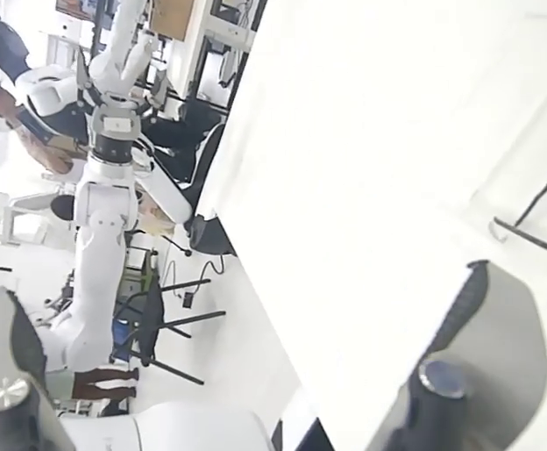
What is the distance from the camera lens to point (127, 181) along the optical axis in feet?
2.062

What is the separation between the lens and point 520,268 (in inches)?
8.77

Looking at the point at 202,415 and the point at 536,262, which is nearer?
the point at 536,262

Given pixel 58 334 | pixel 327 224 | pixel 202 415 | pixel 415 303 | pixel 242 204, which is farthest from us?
pixel 58 334

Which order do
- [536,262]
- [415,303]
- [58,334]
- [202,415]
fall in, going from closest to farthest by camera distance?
[536,262] < [415,303] < [202,415] < [58,334]

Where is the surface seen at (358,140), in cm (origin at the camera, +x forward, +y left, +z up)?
(38.5, -7.6, 7.4)

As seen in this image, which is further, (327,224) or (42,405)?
(327,224)

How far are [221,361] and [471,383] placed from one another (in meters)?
2.378

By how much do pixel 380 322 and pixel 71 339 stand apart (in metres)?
0.613

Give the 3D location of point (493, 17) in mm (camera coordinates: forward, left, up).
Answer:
(286, -138, 129)

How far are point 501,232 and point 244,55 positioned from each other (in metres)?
2.580

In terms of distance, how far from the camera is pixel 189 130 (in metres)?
2.618

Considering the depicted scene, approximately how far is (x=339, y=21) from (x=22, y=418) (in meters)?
0.494

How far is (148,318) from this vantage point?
7.659 ft

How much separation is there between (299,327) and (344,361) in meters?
0.079

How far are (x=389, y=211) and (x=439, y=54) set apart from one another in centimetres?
11.7

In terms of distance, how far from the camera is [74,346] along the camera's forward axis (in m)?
0.685

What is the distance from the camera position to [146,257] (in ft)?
14.445

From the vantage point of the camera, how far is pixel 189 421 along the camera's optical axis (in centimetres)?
51.8

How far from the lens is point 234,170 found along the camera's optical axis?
2.233ft

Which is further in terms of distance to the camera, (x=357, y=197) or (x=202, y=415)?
(x=202, y=415)

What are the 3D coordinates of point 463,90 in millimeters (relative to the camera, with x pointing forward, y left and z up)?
(292, -125, 87)

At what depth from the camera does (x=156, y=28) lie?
1769 mm
